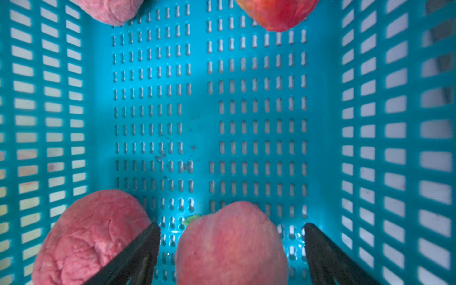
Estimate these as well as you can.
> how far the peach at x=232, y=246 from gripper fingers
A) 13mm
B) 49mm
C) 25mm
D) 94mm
A)
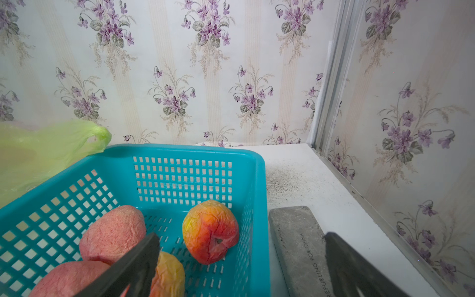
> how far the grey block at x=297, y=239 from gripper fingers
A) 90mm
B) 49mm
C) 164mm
C)
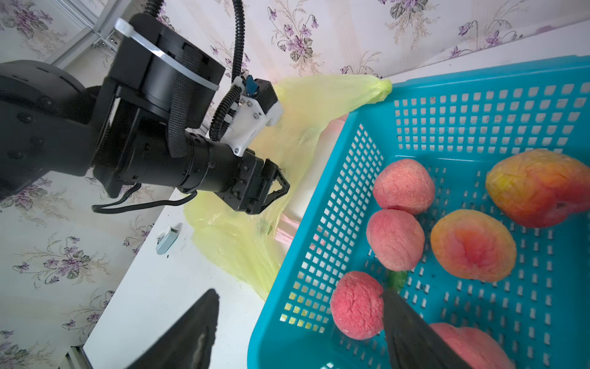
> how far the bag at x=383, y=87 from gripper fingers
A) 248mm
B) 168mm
A)
